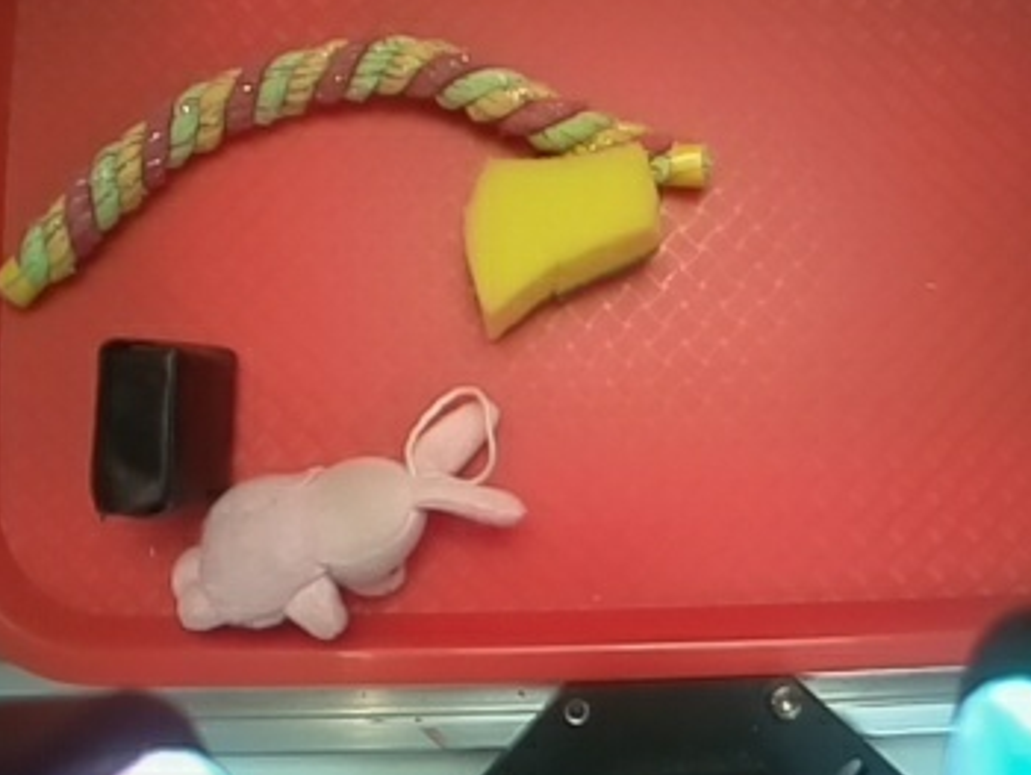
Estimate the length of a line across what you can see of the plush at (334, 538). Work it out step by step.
Real size ~ 9.7 cm
Endpoints: (178, 607), (494, 470)
Size in pixels = sqrt((494 - 178)**2 + (607 - 470)**2) = 344 px
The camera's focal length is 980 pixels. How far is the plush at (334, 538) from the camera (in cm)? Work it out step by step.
Depth = focal length * real size / size in pixels = 980 * 9.7 / 344 = 27.6 cm
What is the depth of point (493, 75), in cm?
28.8
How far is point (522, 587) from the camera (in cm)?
29.0
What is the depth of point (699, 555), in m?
0.292
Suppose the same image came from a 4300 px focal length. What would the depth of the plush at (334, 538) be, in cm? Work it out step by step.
Depth = focal length * real size / size in pixels = 4300 * 9.7 / 344 = 121.2 cm
